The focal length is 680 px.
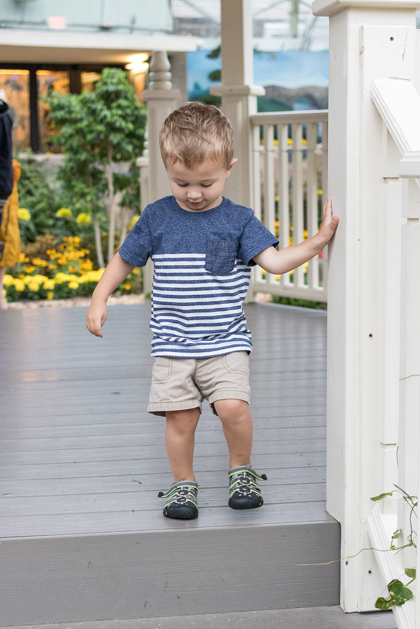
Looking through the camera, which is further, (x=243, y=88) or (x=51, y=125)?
(x=51, y=125)

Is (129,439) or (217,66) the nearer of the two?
(129,439)

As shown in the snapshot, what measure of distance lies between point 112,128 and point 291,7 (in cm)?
392

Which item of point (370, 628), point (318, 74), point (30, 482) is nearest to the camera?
point (370, 628)

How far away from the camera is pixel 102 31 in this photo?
9938 mm

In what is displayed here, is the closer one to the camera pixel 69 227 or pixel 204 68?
pixel 69 227

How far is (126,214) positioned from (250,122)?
14.4 ft

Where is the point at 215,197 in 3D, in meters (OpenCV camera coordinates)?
(0.01, -0.28, 1.64)

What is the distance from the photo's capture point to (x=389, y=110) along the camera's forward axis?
4.43 feet

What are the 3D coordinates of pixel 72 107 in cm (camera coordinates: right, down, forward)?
(-171, -258, 841)

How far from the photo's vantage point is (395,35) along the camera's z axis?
1439mm

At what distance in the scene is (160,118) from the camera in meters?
4.65

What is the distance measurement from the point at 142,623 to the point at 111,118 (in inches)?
297

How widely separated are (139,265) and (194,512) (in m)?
0.61

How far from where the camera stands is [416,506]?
132 cm

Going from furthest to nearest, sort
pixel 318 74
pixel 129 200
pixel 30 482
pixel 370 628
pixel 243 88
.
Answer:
1. pixel 318 74
2. pixel 129 200
3. pixel 243 88
4. pixel 30 482
5. pixel 370 628

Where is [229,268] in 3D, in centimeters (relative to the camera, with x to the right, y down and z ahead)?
(5, -11, 166)

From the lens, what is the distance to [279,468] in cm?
193

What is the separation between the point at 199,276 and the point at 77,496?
66 centimetres

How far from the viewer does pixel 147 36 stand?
1024 cm

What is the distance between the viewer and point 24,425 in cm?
232

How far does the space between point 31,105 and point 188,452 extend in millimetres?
9822

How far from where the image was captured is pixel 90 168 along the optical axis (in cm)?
855
